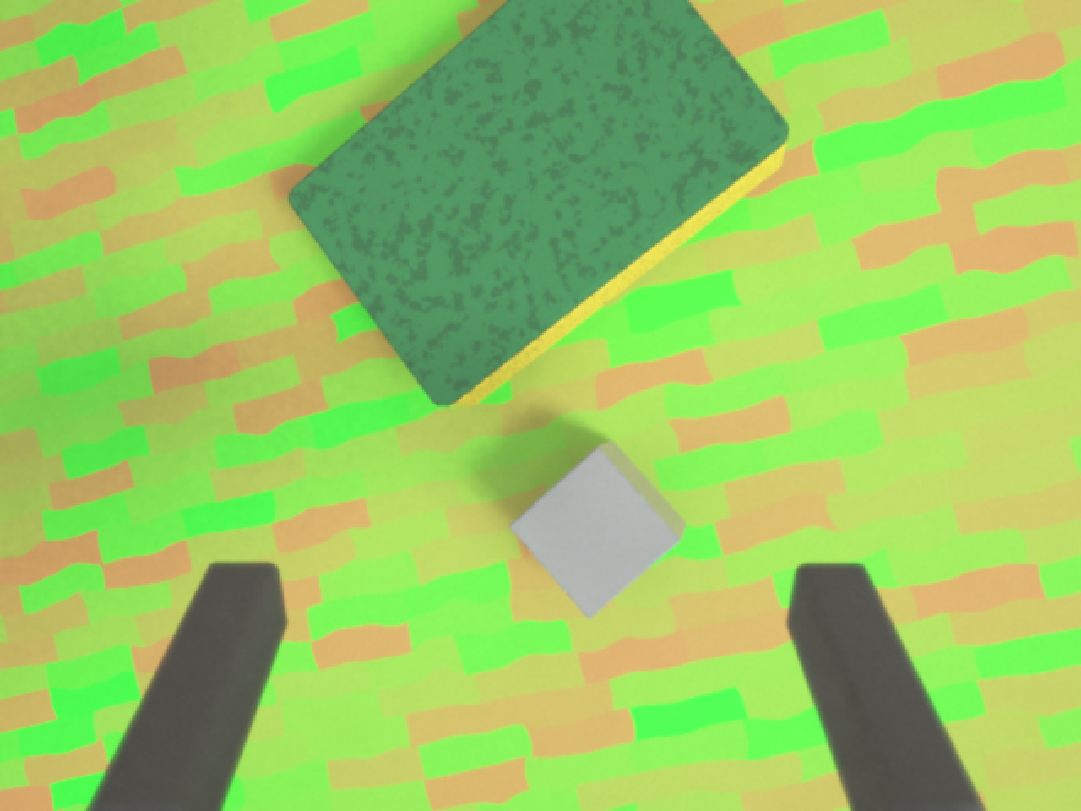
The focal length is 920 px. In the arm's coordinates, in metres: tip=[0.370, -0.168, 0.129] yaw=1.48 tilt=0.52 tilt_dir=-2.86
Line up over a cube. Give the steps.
Cube: pixel (600, 527)
Where the gripper would land: (618, 512)
Error right in the picture: about -0.005 m
Error up in the picture: about -0.004 m
Picture right, in the arm's axes = (cos(yaw), sin(yaw)) = (cos(1.48), sin(1.48)) = (0.091, 0.996)
Picture up, in the arm's axes = (-sin(yaw), cos(yaw)) = (-0.996, 0.091)
Move = error right * picture right + error up * picture up = -0.005 * (0.091, 0.996) + (-0.004) * (-0.996, 0.091) = (0.004, -0.005) m
New position = tip + move = (0.370, -0.168) + (0.004, -0.005) = (0.374, -0.173) m
Distance to move = sqrt(0.004^2 + (-0.005)^2) = 0.006 m
Lined up before the move (within 0.02 m)? 0.006 < 0.02, so yes
